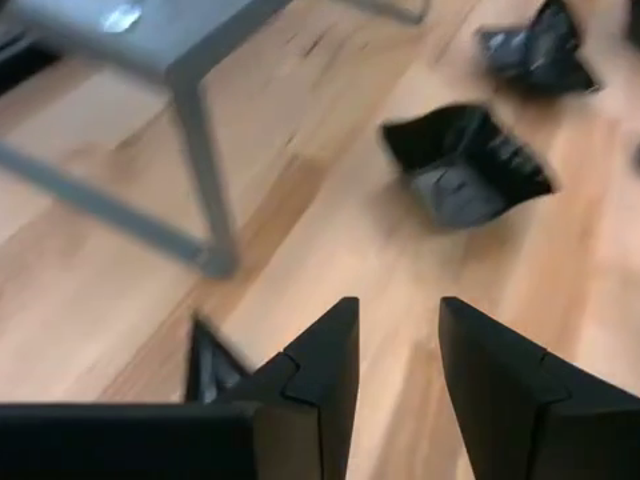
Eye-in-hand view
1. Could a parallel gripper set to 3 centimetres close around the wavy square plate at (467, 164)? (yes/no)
no
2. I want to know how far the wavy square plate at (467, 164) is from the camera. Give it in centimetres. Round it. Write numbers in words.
thirty centimetres
